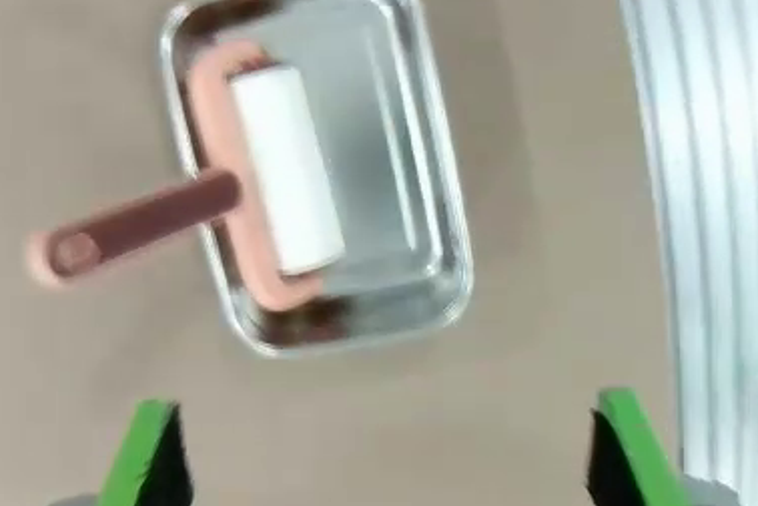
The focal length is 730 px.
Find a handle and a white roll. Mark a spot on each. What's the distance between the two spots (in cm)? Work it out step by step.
Handle: at (65, 254), depth ≈ 27.0 cm
White roll: at (269, 97), depth ≈ 35.6 cm
Difference across the image ≈ 10.1 cm
Depth difference = 35.6 - 27.0 = 8.6 cm
Total distance = sqrt(difference across the image^2 + depth difference^2) = sqrt(10.1^2 + 8.6^2) = 13.3 cm
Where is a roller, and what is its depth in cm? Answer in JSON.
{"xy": [261, 187], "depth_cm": 35.8}
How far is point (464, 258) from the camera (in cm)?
35.7
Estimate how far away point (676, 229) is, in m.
0.562
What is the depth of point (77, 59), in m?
0.394
